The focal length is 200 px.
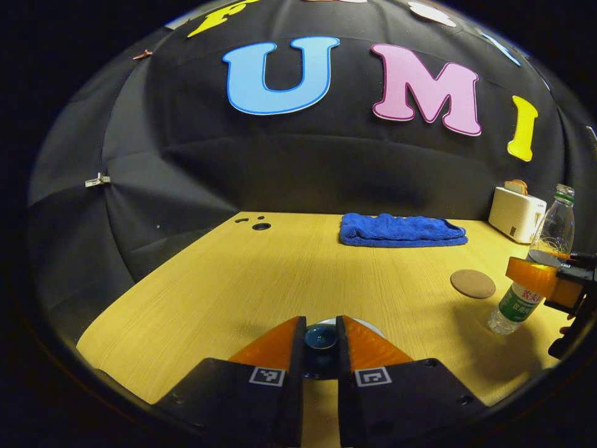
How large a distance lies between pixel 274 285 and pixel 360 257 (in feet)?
0.606

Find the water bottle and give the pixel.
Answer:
(520, 305)

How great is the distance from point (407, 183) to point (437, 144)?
0.536 ft

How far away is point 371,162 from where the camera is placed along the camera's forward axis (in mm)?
490

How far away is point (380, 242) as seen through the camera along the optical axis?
0.412m

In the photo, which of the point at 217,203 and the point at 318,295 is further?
the point at 217,203

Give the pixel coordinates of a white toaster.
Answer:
[517,213]

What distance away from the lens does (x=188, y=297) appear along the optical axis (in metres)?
0.266

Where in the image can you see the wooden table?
(267, 274)

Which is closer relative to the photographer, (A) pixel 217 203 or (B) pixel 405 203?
(B) pixel 405 203

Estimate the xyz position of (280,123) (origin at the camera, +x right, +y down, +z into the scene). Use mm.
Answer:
(-55, -307, 474)

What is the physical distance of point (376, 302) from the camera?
24.8 centimetres

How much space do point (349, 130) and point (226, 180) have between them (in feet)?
1.345

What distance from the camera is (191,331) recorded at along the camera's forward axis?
0.646 feet

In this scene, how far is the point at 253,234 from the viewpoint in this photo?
526 millimetres

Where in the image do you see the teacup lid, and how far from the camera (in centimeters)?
[321, 339], 11.2 centimeters

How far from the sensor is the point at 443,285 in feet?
0.830

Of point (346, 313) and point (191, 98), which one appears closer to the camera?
point (346, 313)

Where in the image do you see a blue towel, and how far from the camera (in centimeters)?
[400, 229], 44.8 centimeters

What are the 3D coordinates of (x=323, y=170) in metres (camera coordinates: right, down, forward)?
(0.066, -0.171, 0.533)

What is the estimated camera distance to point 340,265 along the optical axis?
1.182 feet

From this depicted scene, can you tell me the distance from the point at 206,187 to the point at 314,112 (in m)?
0.442

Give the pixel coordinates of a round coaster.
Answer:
[472,283]
